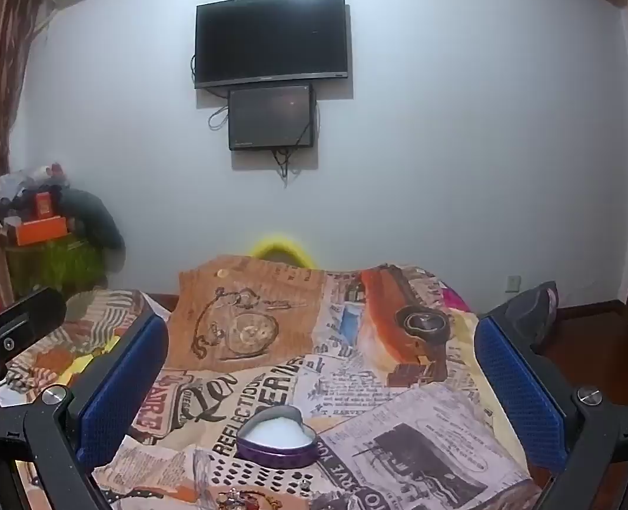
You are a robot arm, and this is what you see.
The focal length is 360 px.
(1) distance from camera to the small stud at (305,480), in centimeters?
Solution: About 36.9 cm.
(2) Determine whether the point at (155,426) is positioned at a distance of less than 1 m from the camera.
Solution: Yep.
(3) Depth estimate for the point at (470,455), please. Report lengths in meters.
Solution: About 0.372 m.
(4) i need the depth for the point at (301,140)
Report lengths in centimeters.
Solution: About 153.4 cm.
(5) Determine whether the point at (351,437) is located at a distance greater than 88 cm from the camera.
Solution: Nope.
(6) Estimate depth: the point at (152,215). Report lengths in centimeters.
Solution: About 176.4 cm.
